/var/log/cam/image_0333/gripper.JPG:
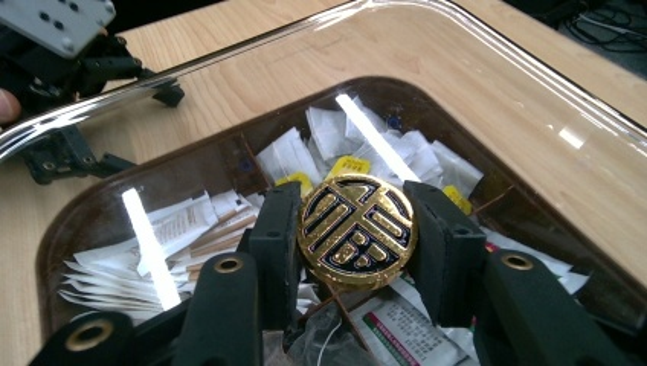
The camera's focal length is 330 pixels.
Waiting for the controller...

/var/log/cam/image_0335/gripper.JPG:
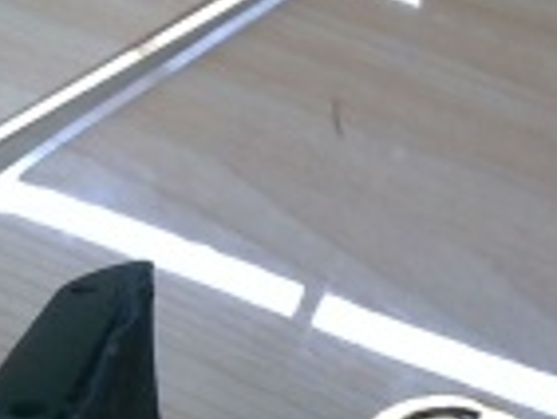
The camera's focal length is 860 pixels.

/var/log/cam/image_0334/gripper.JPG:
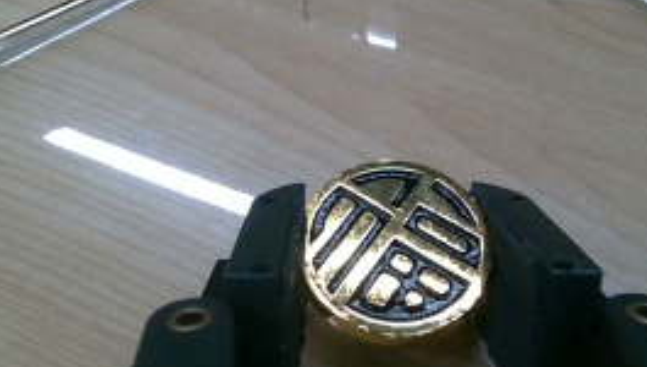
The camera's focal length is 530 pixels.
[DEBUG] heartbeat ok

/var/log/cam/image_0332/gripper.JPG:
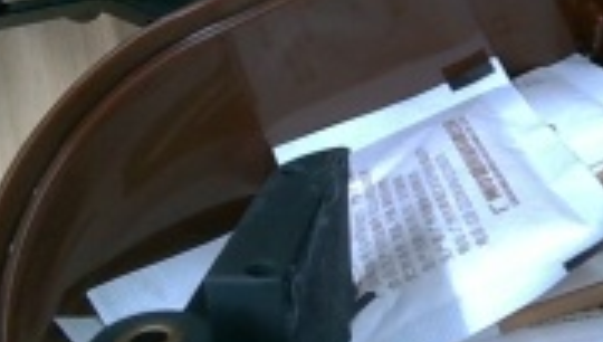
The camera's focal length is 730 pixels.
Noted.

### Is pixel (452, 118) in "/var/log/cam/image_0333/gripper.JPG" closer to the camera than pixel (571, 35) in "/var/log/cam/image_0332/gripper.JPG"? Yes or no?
No

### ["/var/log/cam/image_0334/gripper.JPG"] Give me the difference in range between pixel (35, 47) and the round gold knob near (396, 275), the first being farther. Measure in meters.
0.072 m

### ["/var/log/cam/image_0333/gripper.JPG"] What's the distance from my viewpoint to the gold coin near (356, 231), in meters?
0.088 m

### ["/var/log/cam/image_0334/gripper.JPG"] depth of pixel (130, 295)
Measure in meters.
0.116 m

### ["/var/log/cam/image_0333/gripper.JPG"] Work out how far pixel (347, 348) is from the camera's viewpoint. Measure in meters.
0.150 m

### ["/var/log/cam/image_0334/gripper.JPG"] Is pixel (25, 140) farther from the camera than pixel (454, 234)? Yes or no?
Yes

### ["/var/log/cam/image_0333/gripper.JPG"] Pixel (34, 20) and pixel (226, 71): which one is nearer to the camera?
Pixel (34, 20)

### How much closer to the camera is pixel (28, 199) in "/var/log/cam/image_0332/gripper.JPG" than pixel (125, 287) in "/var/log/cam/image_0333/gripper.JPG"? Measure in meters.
0.060 m

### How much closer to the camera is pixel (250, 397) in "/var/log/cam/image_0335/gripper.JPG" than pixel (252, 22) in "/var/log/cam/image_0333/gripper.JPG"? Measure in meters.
0.242 m

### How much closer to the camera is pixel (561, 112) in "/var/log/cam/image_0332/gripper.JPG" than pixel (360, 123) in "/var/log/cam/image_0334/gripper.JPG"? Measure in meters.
0.028 m

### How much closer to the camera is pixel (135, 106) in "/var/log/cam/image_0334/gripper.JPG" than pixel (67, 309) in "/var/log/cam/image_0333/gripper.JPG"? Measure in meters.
0.022 m

